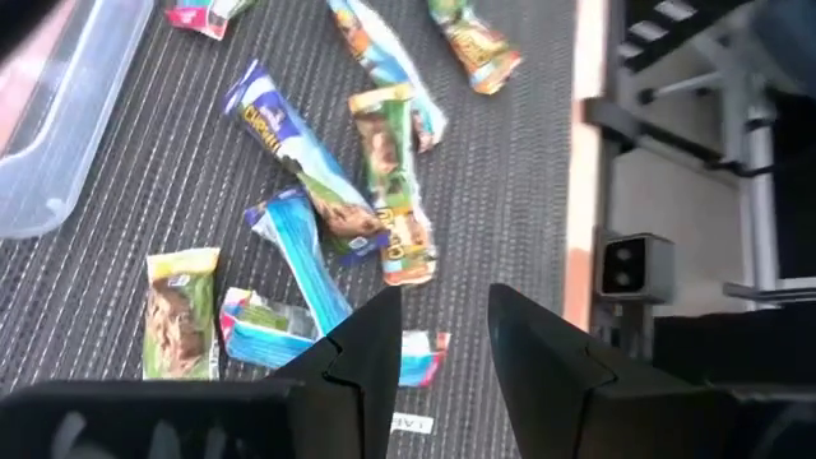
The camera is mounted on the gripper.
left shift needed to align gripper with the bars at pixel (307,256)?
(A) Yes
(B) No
A
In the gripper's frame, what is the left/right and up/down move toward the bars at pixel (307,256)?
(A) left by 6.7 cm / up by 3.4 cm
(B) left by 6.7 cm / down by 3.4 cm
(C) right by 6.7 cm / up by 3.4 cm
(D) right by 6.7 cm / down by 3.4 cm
B
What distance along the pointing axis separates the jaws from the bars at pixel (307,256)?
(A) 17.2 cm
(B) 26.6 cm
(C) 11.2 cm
C
